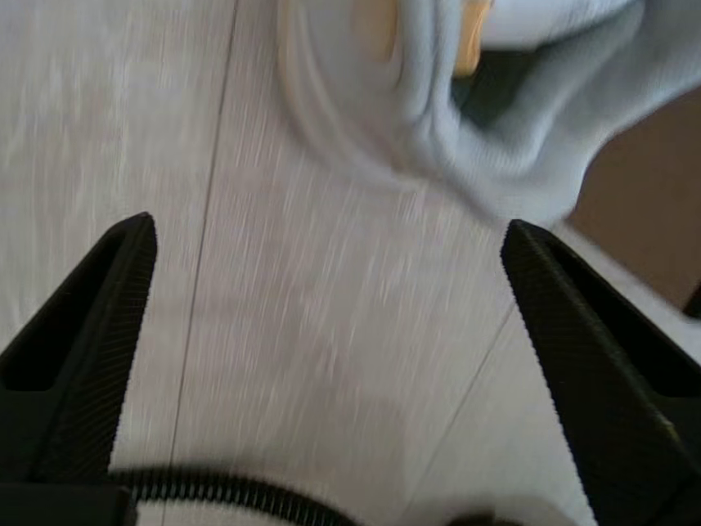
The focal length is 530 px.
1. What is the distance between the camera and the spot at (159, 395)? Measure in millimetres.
It's roughly 304mm from the lens.
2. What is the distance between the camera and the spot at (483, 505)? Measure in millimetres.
It's roughly 479mm from the lens.
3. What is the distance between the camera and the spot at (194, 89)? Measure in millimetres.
It's roughly 223mm from the lens.
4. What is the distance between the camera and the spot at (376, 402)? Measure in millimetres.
It's roughly 366mm from the lens.
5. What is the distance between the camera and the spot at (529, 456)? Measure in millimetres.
It's roughly 458mm from the lens.
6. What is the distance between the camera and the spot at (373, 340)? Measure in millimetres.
It's roughly 334mm from the lens.
